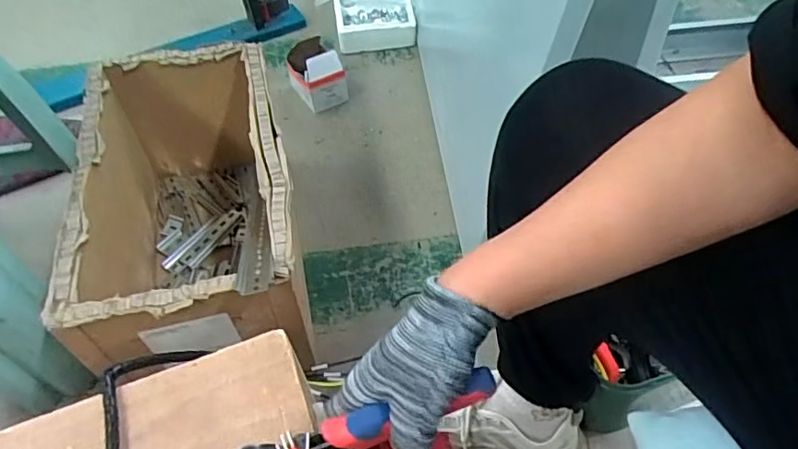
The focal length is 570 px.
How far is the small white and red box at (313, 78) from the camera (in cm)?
111.4
